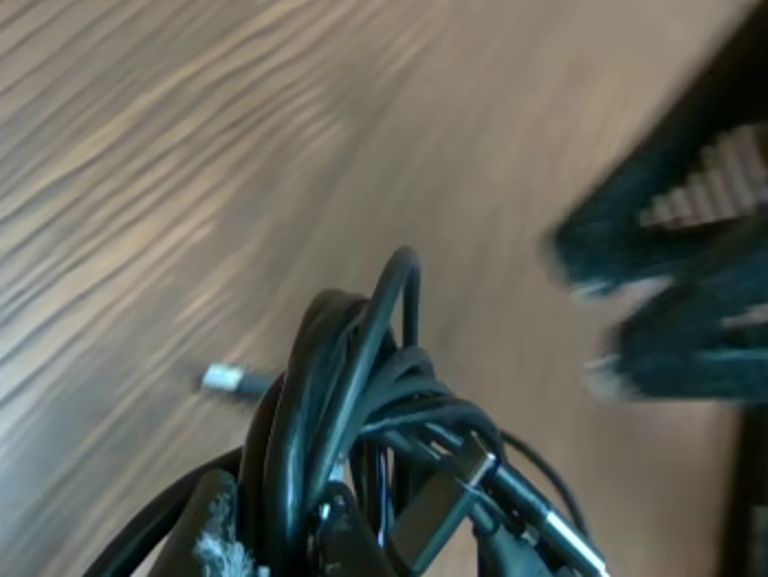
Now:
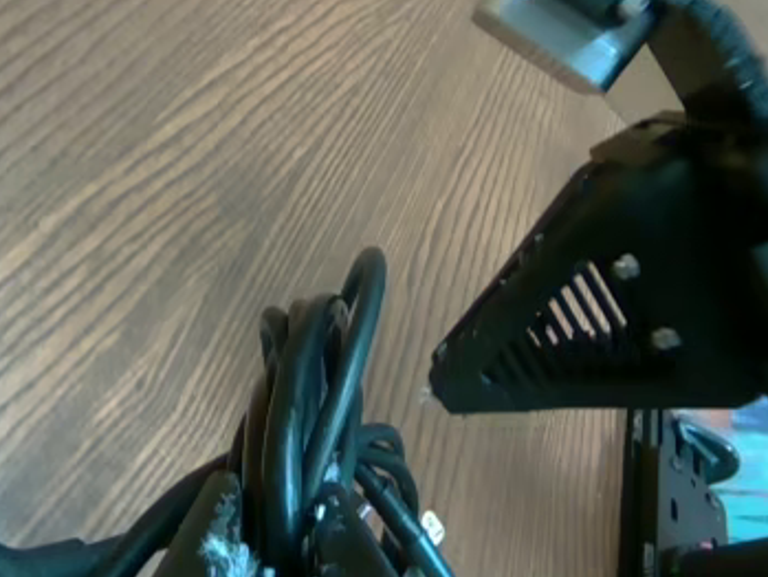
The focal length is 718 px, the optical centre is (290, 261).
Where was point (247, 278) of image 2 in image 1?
[349, 181]
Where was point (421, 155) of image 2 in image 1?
[542, 65]
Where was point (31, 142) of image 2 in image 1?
[127, 13]
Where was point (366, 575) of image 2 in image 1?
on the gripper
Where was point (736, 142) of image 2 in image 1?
moved
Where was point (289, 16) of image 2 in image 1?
out of view
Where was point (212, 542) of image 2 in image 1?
on the gripper
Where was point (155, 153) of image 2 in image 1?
[257, 36]
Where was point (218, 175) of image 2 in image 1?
[324, 66]
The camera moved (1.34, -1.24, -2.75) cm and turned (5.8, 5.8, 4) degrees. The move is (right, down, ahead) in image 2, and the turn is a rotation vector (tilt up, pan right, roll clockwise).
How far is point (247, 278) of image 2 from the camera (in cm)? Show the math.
Match in image 1: (349, 181)
Lens distortion: small
Corrected for the turn = (349, 181) rotated by (-5.8, -5.8, -4) degrees = (273, 253)
Parallax in x = 273 − 247 = 26 px
Pixels from centre = 273 − 290 = -17 px
Depth = (focal length × move right − pixels from centre × move ahead) ÷ parallax = (718 × 1.34 − (-17) × (-2.75)) ÷ 26 = (962.12 − 46.75) ÷ 26 = 915.37 ÷ 26 = 35.2 cm
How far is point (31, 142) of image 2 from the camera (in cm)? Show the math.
Match in image 1: (127, 13)
Lens distortion: small
Corrected for the turn = (127, 13) rotated by (-5.8, -5.8, -4) degrees = (40, 100)
Parallax in y = 100 − 142 = -42 px
Pixels from centre = 100 − 261 = -161 px
Depth = (focal length × move down − pixels from centre × move ahead) ÷ parallax = (718 × (-1.24) − (-161) × (-2.75)) ÷ (-42) = (-890.32 − 442.75) ÷ (-42) = -1333.07 ÷ (-42) = 31.7 cm
